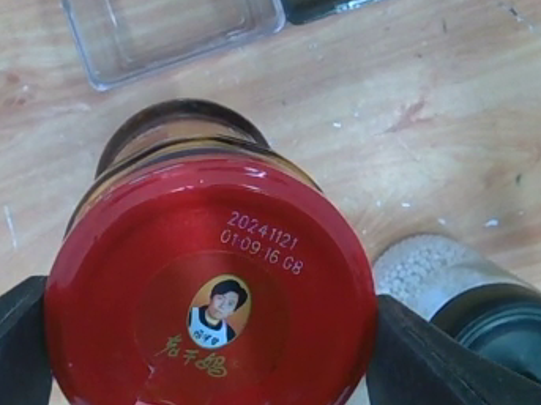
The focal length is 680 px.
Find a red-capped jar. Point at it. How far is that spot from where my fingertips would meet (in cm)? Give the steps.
Where the fingertips would meet: pixel (210, 301), depth ≈ 14.9 cm
Red-capped jar: pixel (208, 297), depth ≈ 12.9 cm
Forward = object depth - fingertip depth = 12.9 - 14.9 = -2.0 cm
Right of the fingertips ≈ 0.0 cm
Down from the fingertips ≈ -0.3 cm
Distance = sqrt(forward^2 + right^2 + down^2) = sqrt((-2.0)^2 + 0.0^2 + (-0.3)^2) = 2.0 cm
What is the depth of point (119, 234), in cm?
12.5
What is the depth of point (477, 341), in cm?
24.4
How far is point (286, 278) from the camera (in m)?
0.129
